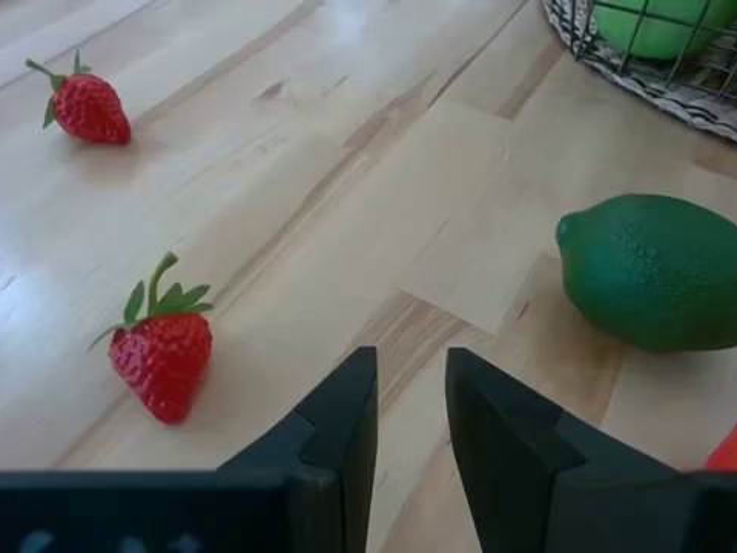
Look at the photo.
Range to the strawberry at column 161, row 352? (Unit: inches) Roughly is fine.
Approx. 6 inches

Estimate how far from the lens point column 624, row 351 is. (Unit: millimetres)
Approx. 180 millimetres

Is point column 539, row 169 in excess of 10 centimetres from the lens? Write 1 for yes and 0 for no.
1

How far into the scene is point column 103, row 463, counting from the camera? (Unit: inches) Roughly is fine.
Approx. 6 inches

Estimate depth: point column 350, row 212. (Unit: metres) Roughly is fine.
Approx. 0.22 metres

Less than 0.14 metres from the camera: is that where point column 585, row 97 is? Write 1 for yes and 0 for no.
0

